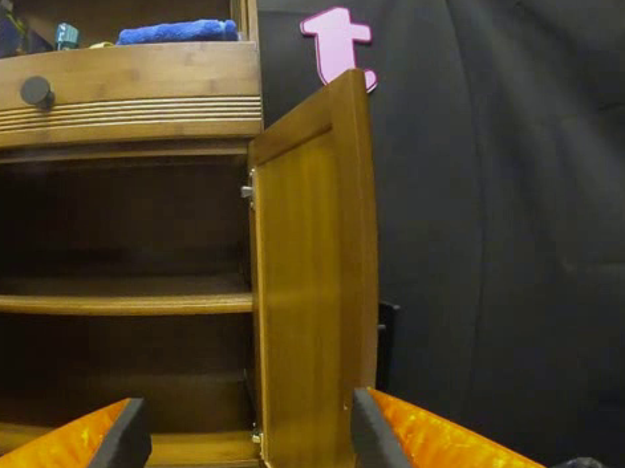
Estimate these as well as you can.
Question: Q: distance between the folded blue cloth near column 178, row 32 and pixel column 386, row 143?
Answer: Roughly 58.9 centimetres

Question: Is the separation between the folded blue cloth near column 178, row 32 and the camera under 20 centimetres? Yes or no?
Answer: No

Question: Depth reading at pixel column 208, row 403?
Answer: Roughly 71.1 centimetres

Question: How far off is pixel column 398, row 134 from pixel column 539, row 361?
Answer: Roughly 68.7 centimetres

Question: I'd like the distance from the camera to pixel column 386, row 143.
Answer: Roughly 96.5 centimetres

Question: Pixel column 539, row 361 — depth?
Answer: Roughly 84.4 centimetres

Question: Checking: how far is pixel column 457, row 247 from my camera right now?
Answer: Roughly 99.3 centimetres

Question: i need the depth for pixel column 398, row 134
Answer: Roughly 97.3 centimetres

